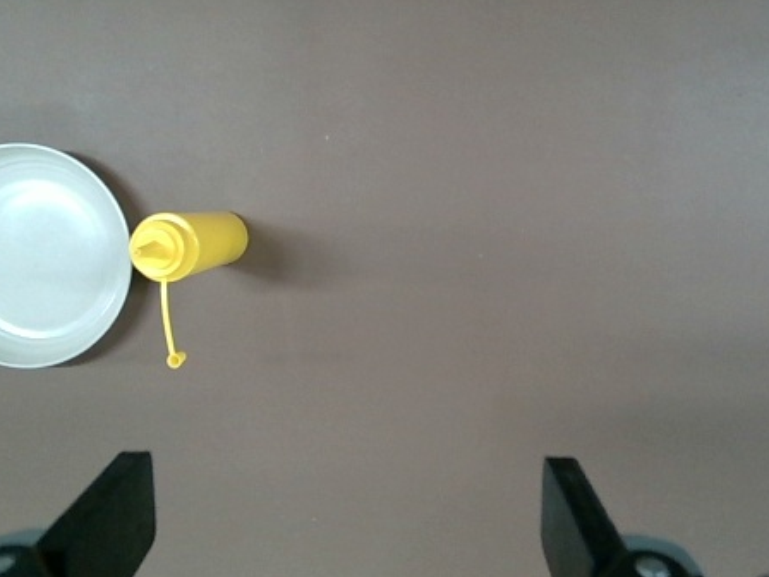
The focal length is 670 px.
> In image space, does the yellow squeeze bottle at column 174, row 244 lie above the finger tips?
yes
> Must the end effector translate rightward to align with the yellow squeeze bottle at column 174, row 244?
no
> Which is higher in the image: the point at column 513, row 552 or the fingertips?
the fingertips
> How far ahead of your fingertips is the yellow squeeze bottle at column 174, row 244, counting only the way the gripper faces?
28.5 centimetres
